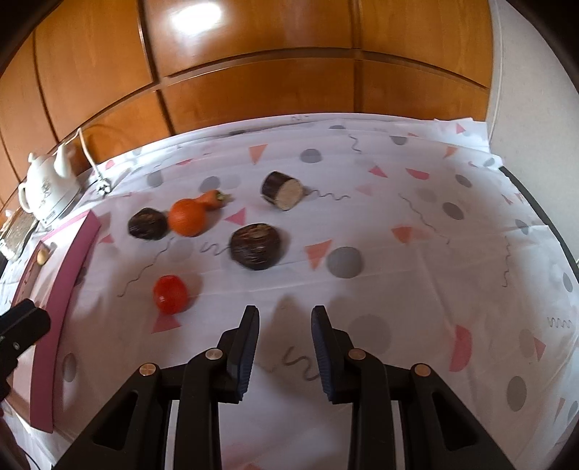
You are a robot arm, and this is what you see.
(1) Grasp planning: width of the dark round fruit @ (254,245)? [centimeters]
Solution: Approx. 4.2 centimeters
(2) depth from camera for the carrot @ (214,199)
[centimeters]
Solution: Approx. 22.9 centimeters
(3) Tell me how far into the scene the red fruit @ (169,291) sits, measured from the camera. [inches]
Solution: Approx. 5.8 inches
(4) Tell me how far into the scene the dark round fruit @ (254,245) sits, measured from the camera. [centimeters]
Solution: Approx. 17.1 centimeters
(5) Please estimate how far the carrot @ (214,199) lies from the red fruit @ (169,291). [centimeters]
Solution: Approx. 11.8 centimeters
